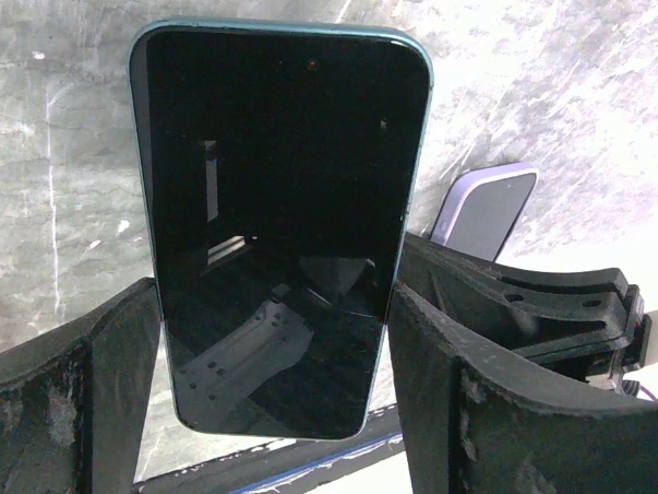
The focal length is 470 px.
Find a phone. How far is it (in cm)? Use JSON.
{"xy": [279, 106], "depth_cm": 11.5}
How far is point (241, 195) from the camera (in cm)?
12.8
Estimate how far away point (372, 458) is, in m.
0.53
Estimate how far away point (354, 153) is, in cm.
12.2
